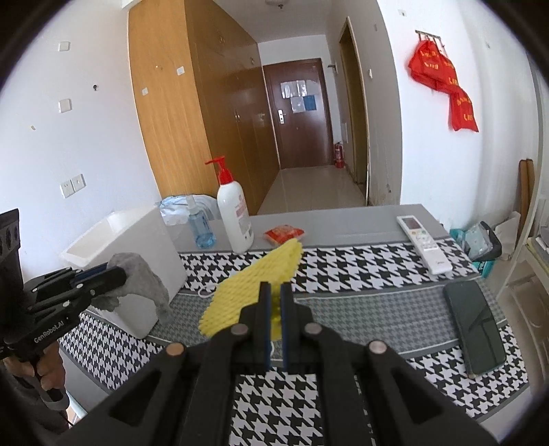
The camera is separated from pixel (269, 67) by 2.84 meters.
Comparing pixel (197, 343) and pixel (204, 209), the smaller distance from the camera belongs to pixel (197, 343).
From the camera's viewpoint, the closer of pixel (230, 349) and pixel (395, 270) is pixel (230, 349).
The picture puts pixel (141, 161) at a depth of 1.36 meters.
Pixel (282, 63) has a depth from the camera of 2.78 meters.
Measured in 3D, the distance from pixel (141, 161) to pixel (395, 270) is 1.76 meters.
